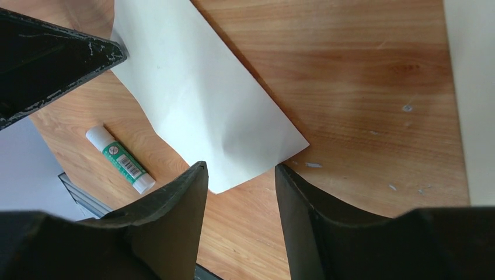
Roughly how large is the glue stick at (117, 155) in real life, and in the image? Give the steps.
Real size ~ 8.7 cm
Edges: (91, 128), (149, 188)
Apparent size = sqrt((149 - 91)**2 + (188 - 128)**2) = 83 px
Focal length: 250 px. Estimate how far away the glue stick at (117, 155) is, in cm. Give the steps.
Depth = focal length * real size / apparent size = 250 * 8.7 / 83 = 26.2 cm
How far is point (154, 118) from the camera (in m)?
0.196
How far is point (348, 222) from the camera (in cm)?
6.2
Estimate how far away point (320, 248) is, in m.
0.069
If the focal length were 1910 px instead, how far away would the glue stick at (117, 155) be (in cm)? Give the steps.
Depth = focal length * real size / apparent size = 1910 * 8.7 / 83 = 200.2 cm
